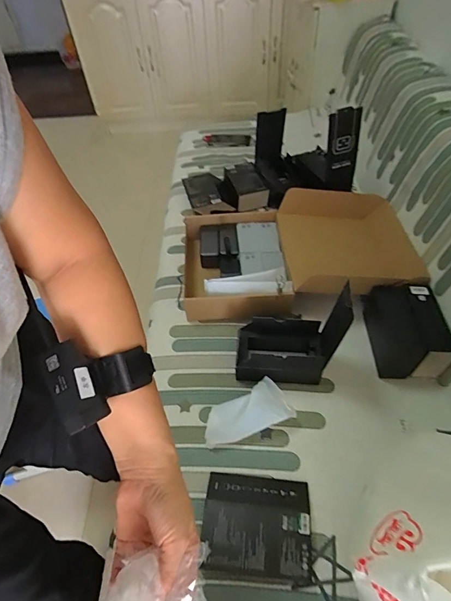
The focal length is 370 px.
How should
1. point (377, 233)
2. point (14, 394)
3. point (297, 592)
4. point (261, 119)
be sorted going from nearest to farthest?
1. point (14, 394)
2. point (297, 592)
3. point (377, 233)
4. point (261, 119)

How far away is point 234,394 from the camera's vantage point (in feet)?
2.587

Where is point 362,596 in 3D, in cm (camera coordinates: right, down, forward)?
(18.7, 40.4, 50.0)

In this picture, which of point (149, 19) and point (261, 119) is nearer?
point (261, 119)

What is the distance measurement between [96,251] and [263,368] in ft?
1.716

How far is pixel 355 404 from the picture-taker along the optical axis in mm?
780

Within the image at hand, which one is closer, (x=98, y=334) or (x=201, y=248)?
(x=98, y=334)

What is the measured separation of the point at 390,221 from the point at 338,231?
5.35 inches

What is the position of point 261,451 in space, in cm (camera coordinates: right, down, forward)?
(7.0, 29.5, 72.2)

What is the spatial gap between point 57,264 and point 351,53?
62.74 inches

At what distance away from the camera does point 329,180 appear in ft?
3.952

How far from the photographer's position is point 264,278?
0.897m

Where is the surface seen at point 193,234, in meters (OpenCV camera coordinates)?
(-0.095, -0.198, 1.126)

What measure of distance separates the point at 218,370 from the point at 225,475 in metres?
0.230

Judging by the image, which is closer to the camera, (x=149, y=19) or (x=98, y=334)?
(x=98, y=334)

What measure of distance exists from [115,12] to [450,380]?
2.438 m

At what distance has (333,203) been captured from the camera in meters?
1.098

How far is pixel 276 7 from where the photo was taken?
1883 mm

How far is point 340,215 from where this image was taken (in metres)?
1.115

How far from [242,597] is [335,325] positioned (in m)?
0.469

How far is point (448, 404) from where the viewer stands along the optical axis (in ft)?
2.450

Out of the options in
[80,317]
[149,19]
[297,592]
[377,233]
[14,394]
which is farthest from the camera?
[149,19]

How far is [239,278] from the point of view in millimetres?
915
